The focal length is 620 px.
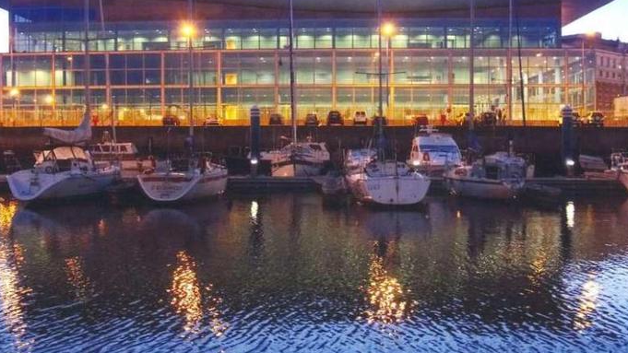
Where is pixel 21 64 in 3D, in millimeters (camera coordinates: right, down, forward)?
(-30857, -11770, 63887)

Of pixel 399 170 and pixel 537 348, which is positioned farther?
pixel 399 170

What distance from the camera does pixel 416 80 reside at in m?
65.3

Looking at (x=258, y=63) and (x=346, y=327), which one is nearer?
(x=346, y=327)

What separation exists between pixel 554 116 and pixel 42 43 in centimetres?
5302

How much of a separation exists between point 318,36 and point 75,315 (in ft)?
190

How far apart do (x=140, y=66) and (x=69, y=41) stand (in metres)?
7.96

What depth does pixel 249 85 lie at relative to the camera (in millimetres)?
64385

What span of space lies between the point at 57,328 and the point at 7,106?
2295 inches

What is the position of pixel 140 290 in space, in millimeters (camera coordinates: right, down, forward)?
(-3799, 2504, 13475)

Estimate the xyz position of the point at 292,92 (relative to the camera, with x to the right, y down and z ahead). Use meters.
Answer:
(-1.54, -6.06, 44.42)

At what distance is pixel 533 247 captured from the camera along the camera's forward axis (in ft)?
62.6

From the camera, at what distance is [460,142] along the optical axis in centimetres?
4663

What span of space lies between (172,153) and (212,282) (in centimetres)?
3279

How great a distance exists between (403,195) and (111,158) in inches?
792

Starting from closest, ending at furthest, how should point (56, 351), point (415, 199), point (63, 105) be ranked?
point (56, 351) < point (415, 199) < point (63, 105)

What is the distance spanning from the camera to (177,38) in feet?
216

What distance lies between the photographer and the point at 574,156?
44.8 metres

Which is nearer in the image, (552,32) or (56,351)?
(56,351)

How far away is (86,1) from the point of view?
36.7 metres

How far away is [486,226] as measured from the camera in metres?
23.2

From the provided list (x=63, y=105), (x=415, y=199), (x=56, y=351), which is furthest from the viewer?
(x=63, y=105)

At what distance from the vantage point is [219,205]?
2947 centimetres
